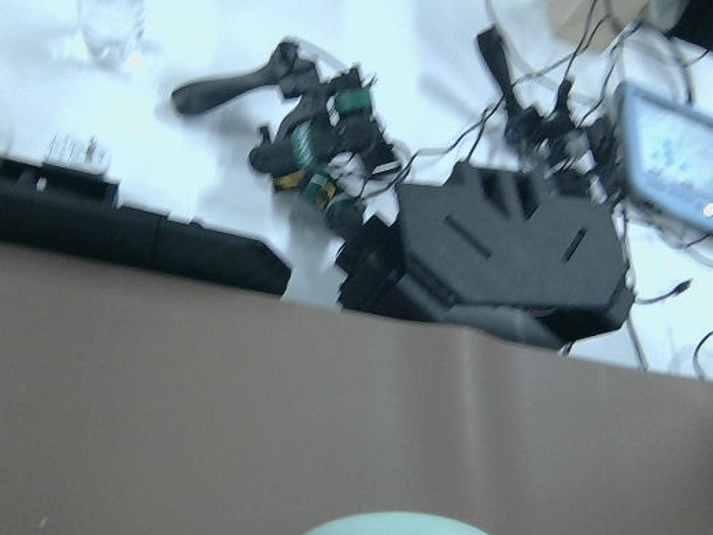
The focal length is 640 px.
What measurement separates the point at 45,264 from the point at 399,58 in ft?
1.666

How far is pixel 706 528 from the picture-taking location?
0.538m

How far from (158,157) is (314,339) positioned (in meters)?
0.251

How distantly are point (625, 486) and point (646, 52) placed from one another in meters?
0.744

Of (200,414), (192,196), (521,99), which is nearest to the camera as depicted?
(200,414)

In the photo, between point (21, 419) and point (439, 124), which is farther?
point (439, 124)

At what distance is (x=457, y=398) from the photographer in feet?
1.679

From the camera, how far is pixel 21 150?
55.6 cm

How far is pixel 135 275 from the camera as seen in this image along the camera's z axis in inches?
18.23

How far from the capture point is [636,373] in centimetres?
59.0

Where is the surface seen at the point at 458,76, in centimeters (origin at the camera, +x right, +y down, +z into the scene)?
(12.8, -24.0, 81.2)

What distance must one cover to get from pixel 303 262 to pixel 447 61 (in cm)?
36.8

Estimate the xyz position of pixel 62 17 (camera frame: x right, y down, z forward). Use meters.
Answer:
(-0.290, -0.247, 0.632)

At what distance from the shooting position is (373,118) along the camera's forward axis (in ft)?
2.059

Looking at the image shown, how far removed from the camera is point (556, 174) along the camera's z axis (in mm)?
769

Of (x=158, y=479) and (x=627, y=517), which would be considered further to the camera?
(x=627, y=517)

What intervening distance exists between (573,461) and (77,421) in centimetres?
38.2

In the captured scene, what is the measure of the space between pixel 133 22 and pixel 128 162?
14.7cm

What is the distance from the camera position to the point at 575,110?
2.888 feet

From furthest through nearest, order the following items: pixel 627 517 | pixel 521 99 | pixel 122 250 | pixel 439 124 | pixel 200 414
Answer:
pixel 521 99
pixel 439 124
pixel 627 517
pixel 122 250
pixel 200 414

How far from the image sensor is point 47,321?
426 mm

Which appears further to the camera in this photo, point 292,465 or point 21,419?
point 292,465

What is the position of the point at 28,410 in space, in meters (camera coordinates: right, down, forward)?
(-0.207, 0.090, 0.396)
